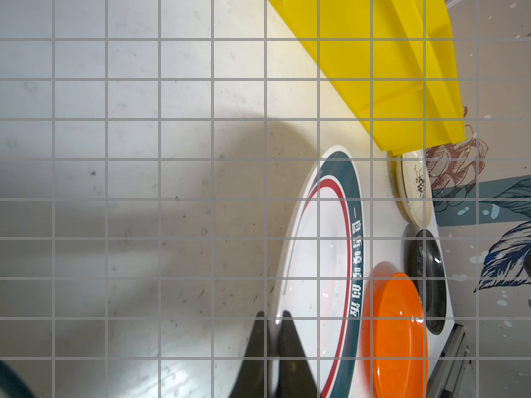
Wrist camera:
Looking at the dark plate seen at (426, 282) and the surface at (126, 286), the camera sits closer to the surface at (126, 286).
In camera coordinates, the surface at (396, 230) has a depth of 33.5 centimeters.
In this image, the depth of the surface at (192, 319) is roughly 12.7 centimeters.
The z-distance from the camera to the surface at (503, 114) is 44.8 centimeters.
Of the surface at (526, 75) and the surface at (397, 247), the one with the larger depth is the surface at (526, 75).
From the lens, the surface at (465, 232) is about 50.6 centimeters away.
